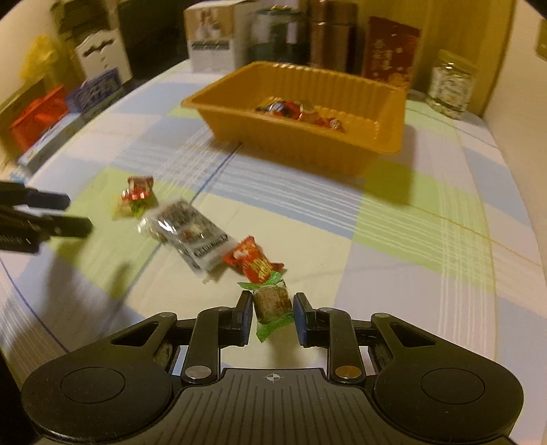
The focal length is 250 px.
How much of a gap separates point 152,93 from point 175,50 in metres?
0.376

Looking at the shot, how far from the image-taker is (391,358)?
0.061 m

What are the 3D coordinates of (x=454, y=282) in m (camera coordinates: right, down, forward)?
(0.174, 0.044, 0.200)

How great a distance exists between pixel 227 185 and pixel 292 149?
0.283ft

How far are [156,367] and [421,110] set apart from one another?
562mm

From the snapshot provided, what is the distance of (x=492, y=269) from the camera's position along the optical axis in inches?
8.02

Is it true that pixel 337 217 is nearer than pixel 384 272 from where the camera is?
No

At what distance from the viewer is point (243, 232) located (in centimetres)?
23.9

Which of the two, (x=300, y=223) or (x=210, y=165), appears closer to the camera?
(x=300, y=223)

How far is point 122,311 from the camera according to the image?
18.9 centimetres

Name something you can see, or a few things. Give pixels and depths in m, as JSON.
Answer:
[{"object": "green-wrapped candy", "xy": [272, 303], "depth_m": 0.134}, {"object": "orange tray", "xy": [297, 147], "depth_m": 0.279}, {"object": "grey-silver packet", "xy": [191, 229], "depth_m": 0.212}, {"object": "small red pack", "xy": [253, 262], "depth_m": 0.196}]

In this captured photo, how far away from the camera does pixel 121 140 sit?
349 millimetres

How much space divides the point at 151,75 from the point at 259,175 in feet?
2.836

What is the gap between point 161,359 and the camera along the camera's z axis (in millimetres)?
66

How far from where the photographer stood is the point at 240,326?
0.090 metres

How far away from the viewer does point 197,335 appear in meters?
0.074

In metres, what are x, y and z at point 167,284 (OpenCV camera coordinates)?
(-0.093, 0.041, 0.206)

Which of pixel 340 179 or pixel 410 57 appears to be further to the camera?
pixel 410 57
